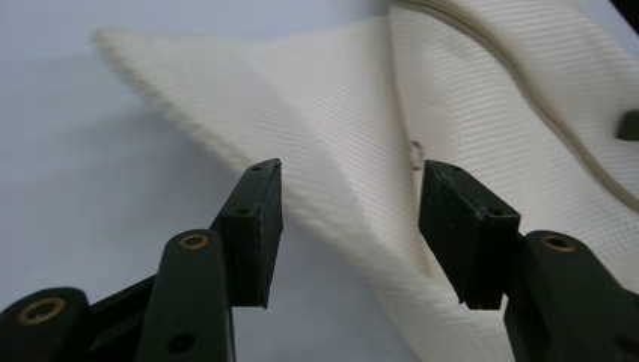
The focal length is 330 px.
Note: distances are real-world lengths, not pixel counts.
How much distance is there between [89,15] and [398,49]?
202mm

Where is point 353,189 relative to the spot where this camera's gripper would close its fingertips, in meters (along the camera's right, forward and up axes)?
(0.011, 0.091, -0.003)

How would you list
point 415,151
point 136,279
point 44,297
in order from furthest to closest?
point 415,151
point 136,279
point 44,297

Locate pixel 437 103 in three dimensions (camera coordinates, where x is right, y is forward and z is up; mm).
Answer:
(84, 233, 56)

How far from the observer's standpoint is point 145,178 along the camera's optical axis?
0.171 meters

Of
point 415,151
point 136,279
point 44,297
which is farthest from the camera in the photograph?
point 415,151

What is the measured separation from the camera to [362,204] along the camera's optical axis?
20.3cm

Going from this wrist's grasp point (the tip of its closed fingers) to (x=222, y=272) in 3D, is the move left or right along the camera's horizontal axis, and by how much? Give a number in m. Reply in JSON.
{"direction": "left", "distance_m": 0.029}

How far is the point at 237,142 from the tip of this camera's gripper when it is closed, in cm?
8.3

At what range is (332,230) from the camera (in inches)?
6.52

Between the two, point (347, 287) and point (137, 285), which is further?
point (347, 287)

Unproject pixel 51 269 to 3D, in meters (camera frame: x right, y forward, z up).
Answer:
(-0.119, 0.144, -0.039)

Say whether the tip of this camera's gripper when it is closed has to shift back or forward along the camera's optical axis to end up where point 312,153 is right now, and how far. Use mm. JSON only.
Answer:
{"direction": "forward", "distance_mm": 86}

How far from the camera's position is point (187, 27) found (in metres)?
0.214

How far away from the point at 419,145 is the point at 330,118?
0.064 m

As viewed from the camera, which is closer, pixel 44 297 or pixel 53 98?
pixel 44 297

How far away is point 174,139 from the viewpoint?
0.184 m

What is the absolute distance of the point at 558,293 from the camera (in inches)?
2.25

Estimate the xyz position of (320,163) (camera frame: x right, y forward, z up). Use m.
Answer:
(0.000, 0.197, 0.011)

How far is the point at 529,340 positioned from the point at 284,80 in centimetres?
19.1

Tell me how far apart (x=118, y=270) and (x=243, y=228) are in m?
0.113

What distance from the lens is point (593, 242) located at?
235 mm

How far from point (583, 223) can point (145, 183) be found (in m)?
0.294

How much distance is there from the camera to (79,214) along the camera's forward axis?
15.5cm

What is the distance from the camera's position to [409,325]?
0.586 feet

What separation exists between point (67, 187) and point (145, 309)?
0.408ft
